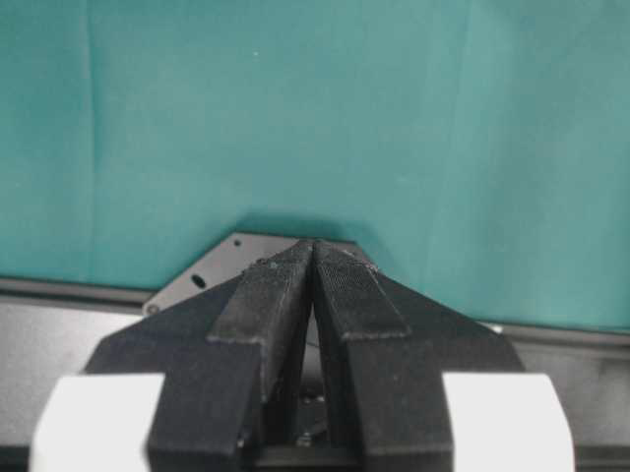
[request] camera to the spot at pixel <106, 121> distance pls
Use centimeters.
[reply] 42.9
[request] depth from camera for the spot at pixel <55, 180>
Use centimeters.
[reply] 44.1
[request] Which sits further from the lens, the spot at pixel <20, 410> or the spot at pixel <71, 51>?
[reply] spot at pixel <20, 410>
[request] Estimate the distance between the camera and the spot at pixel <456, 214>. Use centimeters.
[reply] 44.9
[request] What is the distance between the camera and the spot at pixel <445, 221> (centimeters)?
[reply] 45.1
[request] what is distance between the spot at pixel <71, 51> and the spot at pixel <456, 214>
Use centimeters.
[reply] 28.7
